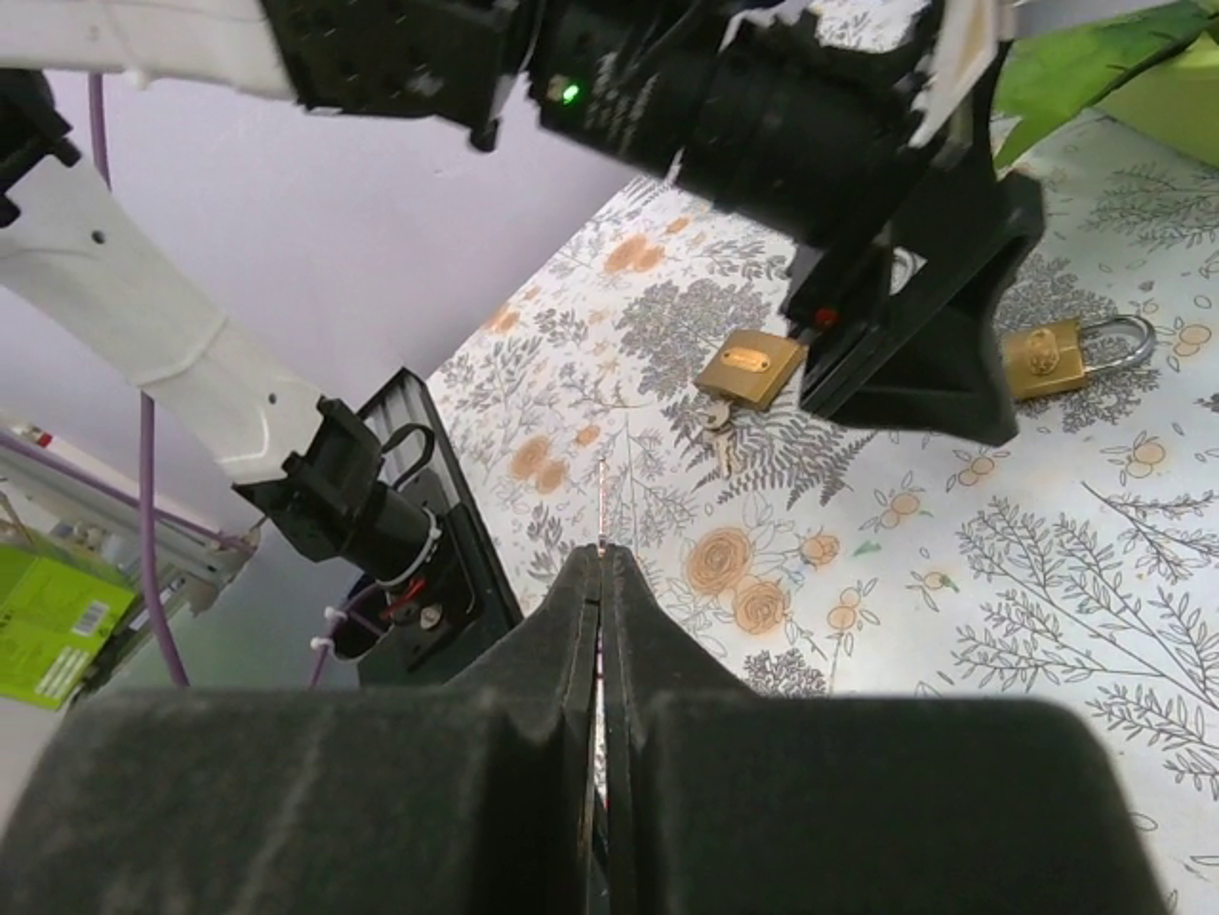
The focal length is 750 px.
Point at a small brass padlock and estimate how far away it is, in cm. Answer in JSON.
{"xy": [755, 363], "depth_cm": 44.2}
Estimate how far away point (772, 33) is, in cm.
22.7
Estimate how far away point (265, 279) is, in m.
0.724
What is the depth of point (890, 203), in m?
0.225
